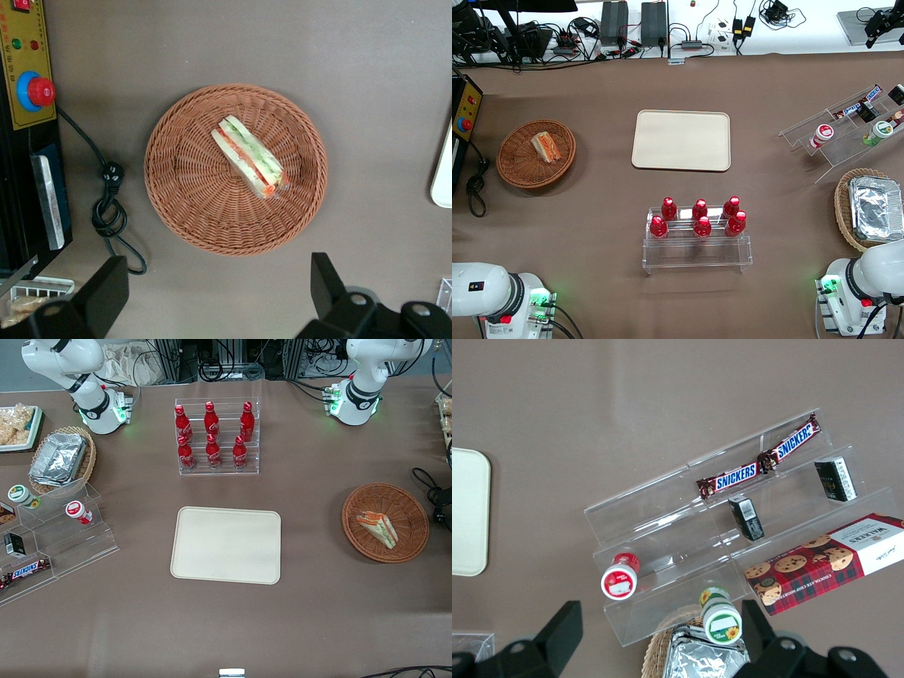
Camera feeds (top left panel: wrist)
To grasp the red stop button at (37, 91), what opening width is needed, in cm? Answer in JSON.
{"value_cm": 4}

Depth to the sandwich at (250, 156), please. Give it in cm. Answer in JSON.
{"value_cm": 46}

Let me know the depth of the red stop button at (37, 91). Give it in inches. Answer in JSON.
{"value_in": 18}

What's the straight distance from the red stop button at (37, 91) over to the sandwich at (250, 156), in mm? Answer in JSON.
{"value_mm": 314}

